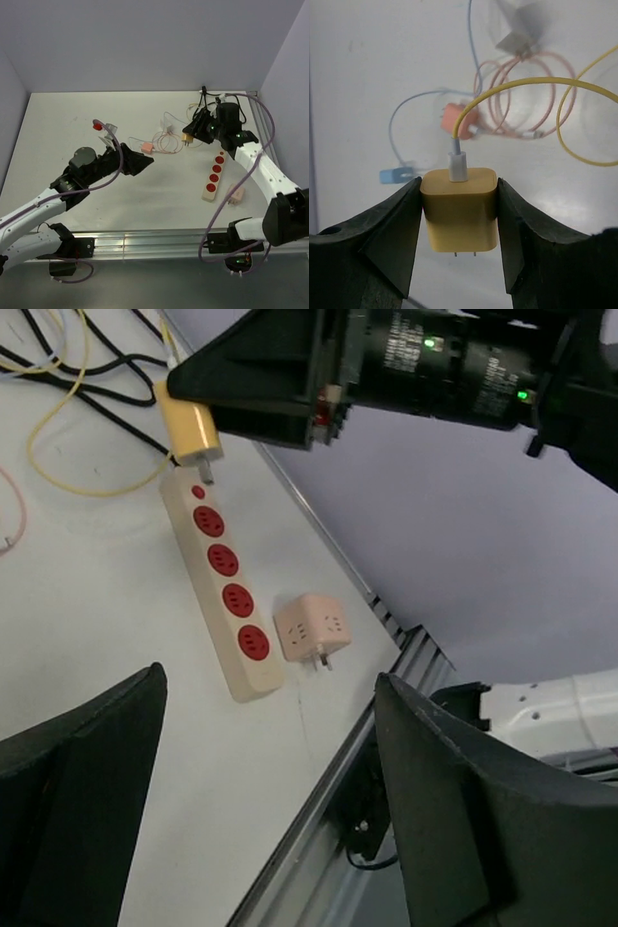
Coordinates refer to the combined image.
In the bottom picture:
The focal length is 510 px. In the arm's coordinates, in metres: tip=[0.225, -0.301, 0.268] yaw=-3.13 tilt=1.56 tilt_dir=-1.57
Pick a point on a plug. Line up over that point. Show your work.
Plug: pixel (192, 433)
Where the gripper would land: (6, 847)
Gap right in the picture ≈ -0.021 m, ignoring height (the point only appears right of the landing spot because of the viewpoint)
Gap up in the picture ≈ 0.181 m
Picture right, in the arm's axes = (cos(yaw), sin(yaw)) = (cos(-3.13), sin(-3.13)) = (-1.000, -0.012)
Picture up, in the arm's axes = (-sin(yaw), cos(yaw)) = (0.012, -1.000)
Move = gap right · picture right + gap up · picture up = -0.021 · (-1.000, -0.012) + 0.181 · (0.012, -1.000) = (0.023, -0.181) m
Goal = tip + move = (0.225, -0.301) + (0.023, -0.181) = (0.248, -0.482) m
Distance to move = √(0.023² + (-0.181)²) = 0.182 m
Already lined up (within 0.02 m)? 0.182 ≥ 0.02, so no
